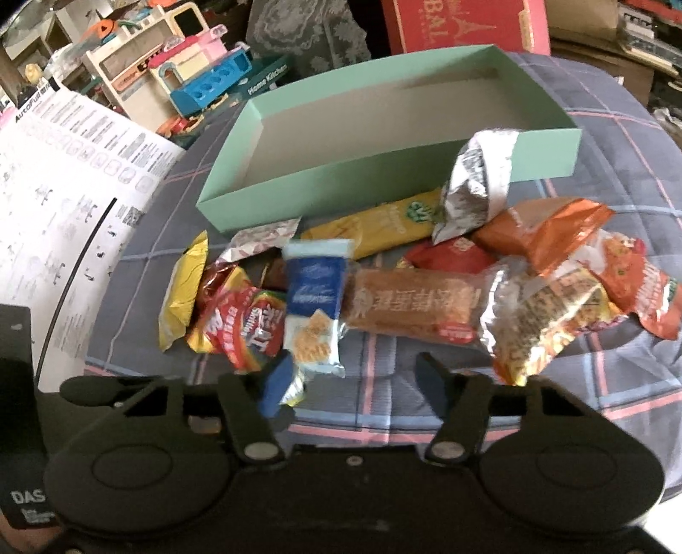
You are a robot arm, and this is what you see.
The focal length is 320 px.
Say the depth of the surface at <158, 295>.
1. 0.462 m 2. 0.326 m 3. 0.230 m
2.
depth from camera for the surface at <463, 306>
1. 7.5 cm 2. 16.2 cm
2.
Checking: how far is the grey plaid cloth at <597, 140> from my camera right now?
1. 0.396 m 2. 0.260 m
2.
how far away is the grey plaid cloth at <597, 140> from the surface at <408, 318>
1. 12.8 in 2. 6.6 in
1.
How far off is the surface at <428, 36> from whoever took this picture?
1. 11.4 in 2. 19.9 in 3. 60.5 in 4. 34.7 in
2.
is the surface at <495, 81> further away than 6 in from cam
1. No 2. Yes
2.
